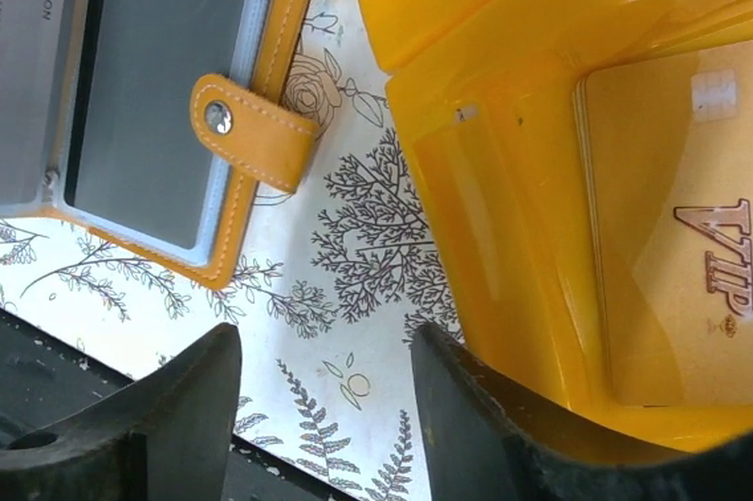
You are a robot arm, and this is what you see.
The pale VIP credit card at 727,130 is where the card holder at 267,143 has to end up. Which way does it move, left or right?
[A] right [B] left
Answer:
A
i'm wondering: would 9 cm forward leave the fingertips short of the card holder at 267,143?
[A] Yes [B] No
Answer:
B
